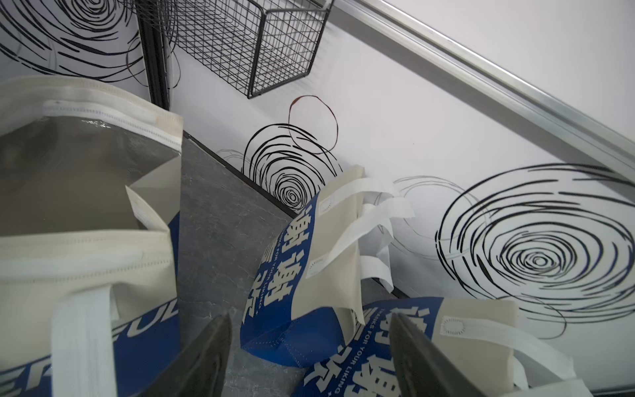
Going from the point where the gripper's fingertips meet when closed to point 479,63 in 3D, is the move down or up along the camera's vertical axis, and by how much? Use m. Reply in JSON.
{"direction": "up", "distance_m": 0.202}

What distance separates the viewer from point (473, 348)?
23.1 centimetres

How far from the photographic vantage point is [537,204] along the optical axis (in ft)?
1.156

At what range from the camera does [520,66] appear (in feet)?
0.904

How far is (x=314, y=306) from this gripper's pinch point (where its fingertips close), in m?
0.121

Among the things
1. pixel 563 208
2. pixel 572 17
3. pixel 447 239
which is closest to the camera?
pixel 572 17

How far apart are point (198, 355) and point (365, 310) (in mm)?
365

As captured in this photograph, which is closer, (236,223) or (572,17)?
(572,17)

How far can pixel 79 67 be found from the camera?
0.441m

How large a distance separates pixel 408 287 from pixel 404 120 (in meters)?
0.389

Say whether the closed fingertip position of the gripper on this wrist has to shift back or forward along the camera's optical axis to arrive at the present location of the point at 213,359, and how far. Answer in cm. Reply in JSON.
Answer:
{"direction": "back", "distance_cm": 1.8}

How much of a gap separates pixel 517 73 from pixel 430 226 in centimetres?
26.9

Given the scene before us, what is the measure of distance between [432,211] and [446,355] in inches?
10.23

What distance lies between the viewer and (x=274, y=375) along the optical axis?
357 mm

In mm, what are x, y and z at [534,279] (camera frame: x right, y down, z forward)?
(418, 143, 413)

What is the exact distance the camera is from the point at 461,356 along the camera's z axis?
0.231 meters

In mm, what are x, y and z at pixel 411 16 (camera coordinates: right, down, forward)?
(126, -212, 278)

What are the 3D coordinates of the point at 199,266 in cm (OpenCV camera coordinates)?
(-20.9, 12.1, 41.7)

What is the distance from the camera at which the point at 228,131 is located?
0.579 metres

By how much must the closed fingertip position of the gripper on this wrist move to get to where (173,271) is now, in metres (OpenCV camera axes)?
(-0.108, 0.003, 0.077)

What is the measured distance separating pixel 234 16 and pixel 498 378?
22.43 inches

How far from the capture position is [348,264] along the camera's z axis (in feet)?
0.703

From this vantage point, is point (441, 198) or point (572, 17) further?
point (441, 198)

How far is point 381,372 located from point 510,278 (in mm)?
354

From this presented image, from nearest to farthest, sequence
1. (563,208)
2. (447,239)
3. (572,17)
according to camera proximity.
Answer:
(572,17) → (563,208) → (447,239)

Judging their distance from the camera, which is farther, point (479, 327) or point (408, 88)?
point (408, 88)

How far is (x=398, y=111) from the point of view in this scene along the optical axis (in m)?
0.379
